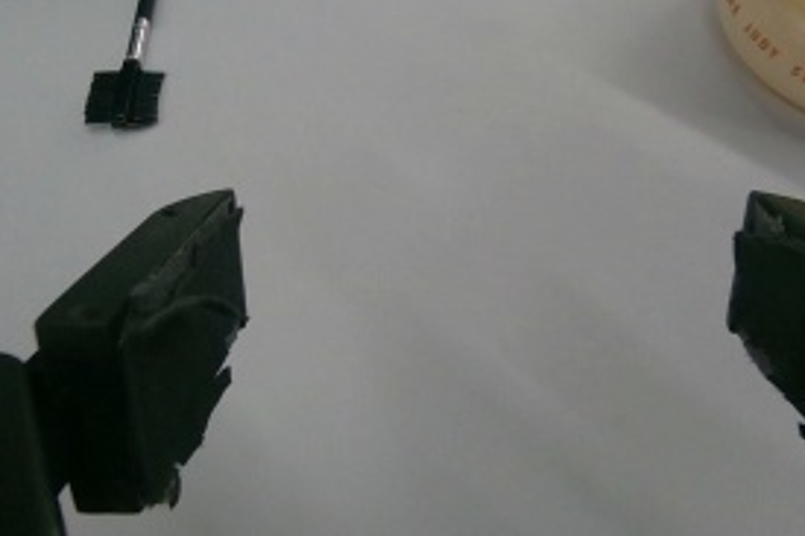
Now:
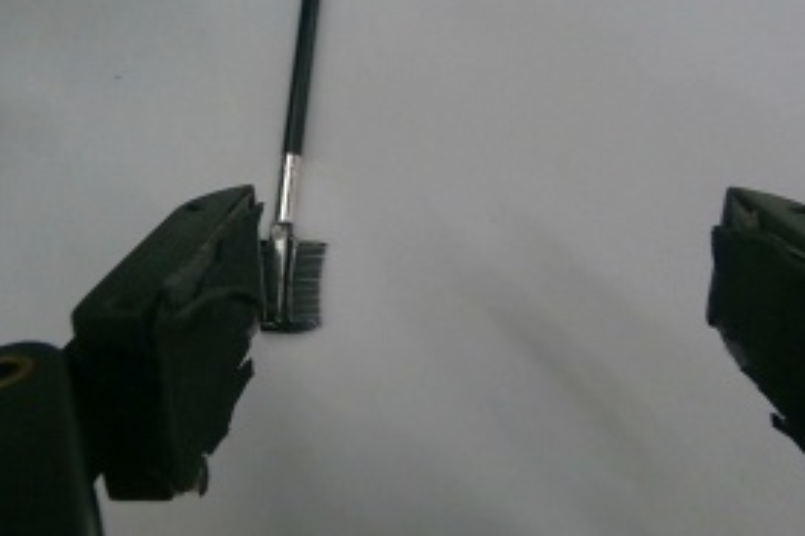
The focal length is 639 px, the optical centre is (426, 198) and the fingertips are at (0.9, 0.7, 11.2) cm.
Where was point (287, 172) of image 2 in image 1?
[141, 29]
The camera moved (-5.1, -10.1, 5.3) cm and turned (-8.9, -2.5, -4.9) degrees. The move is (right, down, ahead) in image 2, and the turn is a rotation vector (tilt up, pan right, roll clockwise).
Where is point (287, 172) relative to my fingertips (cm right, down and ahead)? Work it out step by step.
Same point in image 1: (141, 29)
Lens distortion: small
With the camera's turn undone = (141, 29) rotated by (8.9, 2.5, 4.9) degrees = (179, -102)
Shift in y = -102 − 172 = -274 px
Pixels from centre = -102 − 198 = -300 px
Depth = (focal length × move down − pixels from centre × move ahead) ÷ shift = (639 × (-10.1) − (-300) × 5.3) ÷ (-274) = (-6453.9 − (-1590)) ÷ (-274) = -4863.9 ÷ (-274) = 17.8 cm
Right of the camera = (x − centre x) × depth ÷ focal length = (287 − 426) × 17.8 ÷ 639 = -3.9 cm
Down from the camera = (y − centre y) × depth ÷ focal length = (172 − 198) × 17.8 ÷ 639 = -0.7 cm
Offset = (right, down, depth) − fingertips = (-3.9, -0.7, 17.8) − (0.9, 0.7, 11.2) = (-4.8, -1.4, 6.6) cm
Between the fingers? no
